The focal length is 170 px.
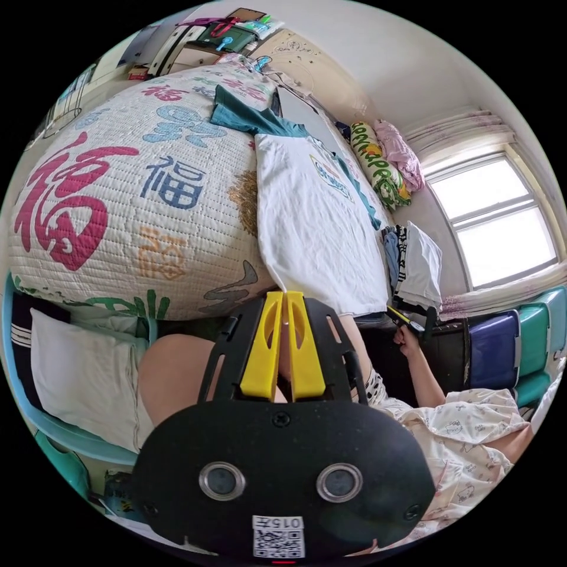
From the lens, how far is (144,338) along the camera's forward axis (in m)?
0.470

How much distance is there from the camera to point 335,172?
0.706m

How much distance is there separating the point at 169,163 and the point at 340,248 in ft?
1.616

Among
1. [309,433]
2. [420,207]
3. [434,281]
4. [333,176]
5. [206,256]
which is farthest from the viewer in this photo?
[420,207]

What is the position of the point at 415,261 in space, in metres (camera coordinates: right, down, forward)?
(0.817, -0.173, 0.849)

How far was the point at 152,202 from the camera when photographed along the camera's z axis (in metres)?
0.189

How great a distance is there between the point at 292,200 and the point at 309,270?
0.635 ft

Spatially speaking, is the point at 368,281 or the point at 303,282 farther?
the point at 368,281

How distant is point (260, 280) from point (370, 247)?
2.037ft

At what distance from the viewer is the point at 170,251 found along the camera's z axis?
8.89 inches

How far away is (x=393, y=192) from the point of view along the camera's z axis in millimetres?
1702

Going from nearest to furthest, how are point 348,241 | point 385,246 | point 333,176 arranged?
point 348,241 → point 333,176 → point 385,246

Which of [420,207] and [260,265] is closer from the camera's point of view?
[260,265]

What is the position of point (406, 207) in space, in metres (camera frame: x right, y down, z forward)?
(1.790, -1.217, 1.908)

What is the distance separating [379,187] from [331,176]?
1618 mm

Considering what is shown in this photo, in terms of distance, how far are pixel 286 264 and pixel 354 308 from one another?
0.268 meters

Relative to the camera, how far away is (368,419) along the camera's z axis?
0.145ft

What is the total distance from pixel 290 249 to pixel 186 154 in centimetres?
31.7

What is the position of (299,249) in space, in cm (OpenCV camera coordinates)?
(3.1, -8.8, 35.9)

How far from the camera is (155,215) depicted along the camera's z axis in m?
0.196

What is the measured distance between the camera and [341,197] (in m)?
0.630

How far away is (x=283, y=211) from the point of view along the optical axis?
36.1cm

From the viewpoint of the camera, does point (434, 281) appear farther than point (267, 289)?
Yes
